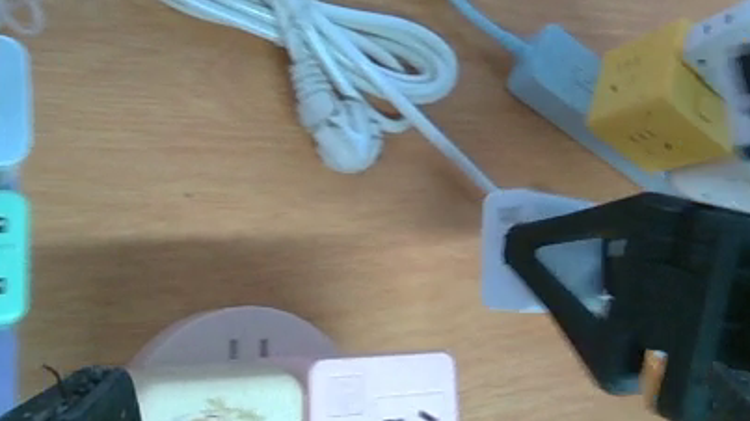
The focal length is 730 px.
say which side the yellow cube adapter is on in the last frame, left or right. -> Right.
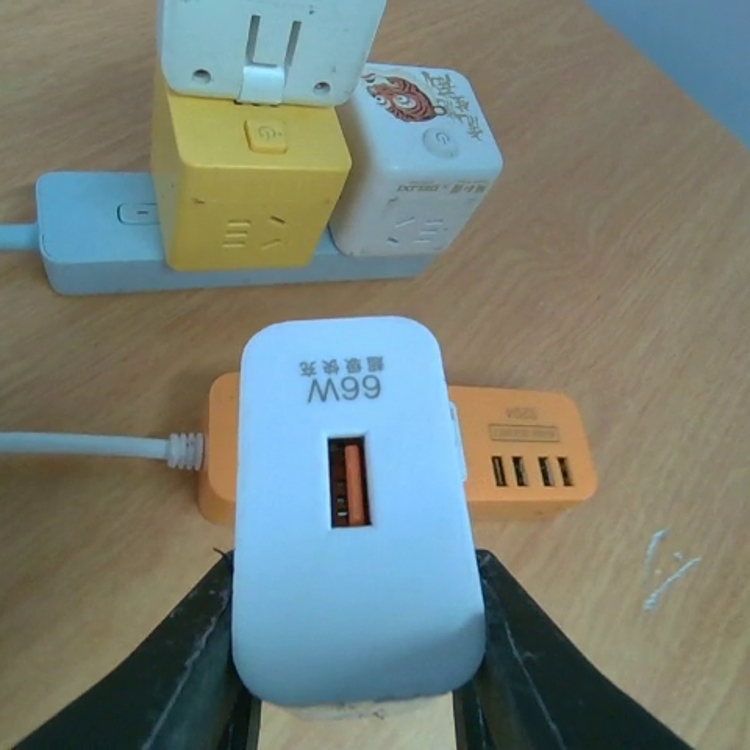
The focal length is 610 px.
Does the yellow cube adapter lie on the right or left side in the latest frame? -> Left.
